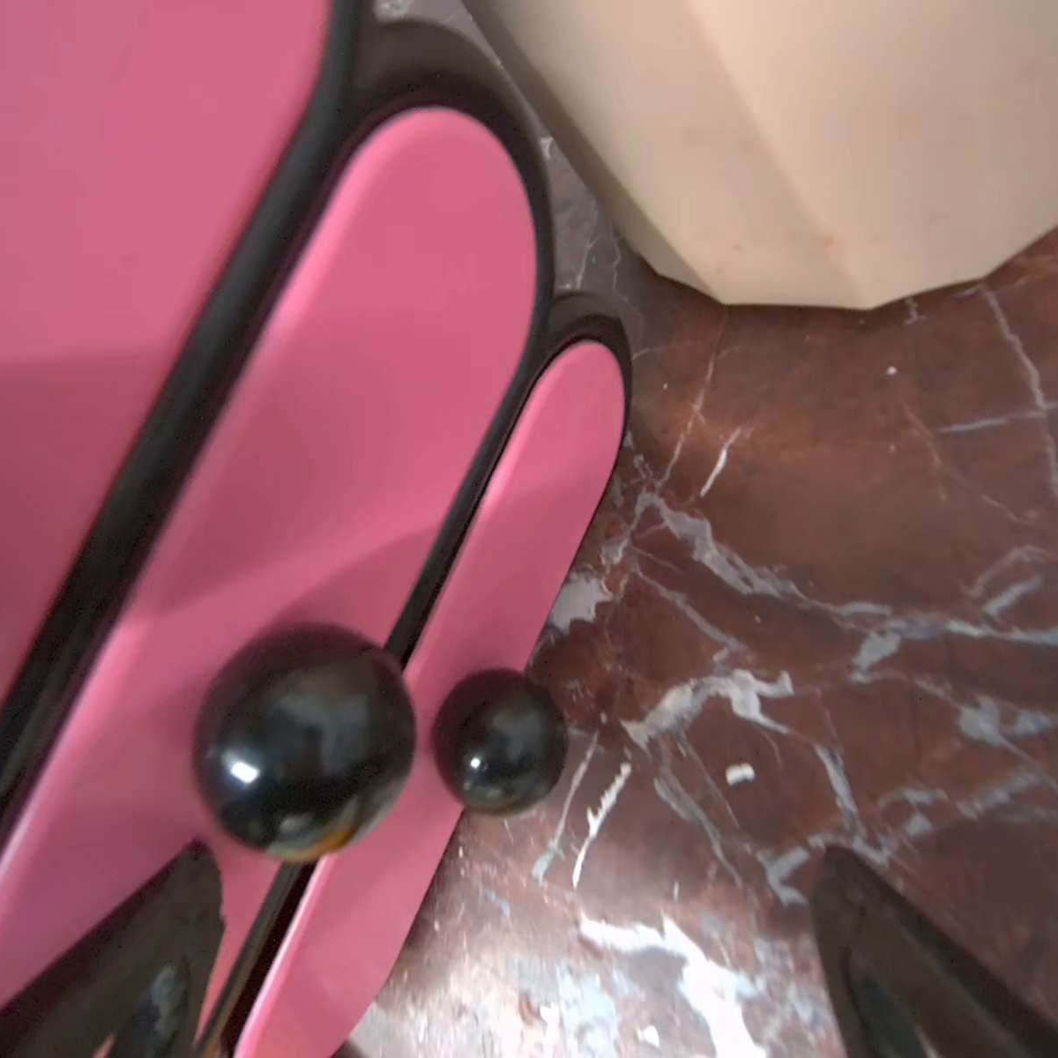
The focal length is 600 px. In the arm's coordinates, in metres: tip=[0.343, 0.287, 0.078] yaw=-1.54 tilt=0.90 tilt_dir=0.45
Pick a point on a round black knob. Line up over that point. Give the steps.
Round black knob: pixel (324, 758)
Where the gripper would land: (629, 832)
Error right in the image ≈ -0.015 m
Error up in the image ≈ 0.015 m
Image right, in the arm's axes = (cos(yaw), sin(yaw)) = (cos(-1.54), sin(-1.54)) = (0.031, -1.000)
Image up, in the arm's axes = (-sin(yaw), cos(yaw)) = (1.000, 0.031)
Move = error right × image right + error up × image up = -0.015 × (0.031, -1.000) + 0.015 × (1.000, 0.031) = (0.015, 0.015) m
New position = tip + move = (0.343, 0.287) + (0.015, 0.015) = (0.358, 0.302) m
Distance to move = √(0.015² + 0.015²) = 0.021 m
Already lined up (within 0.02 m)? 0.021 ≥ 0.02, so no
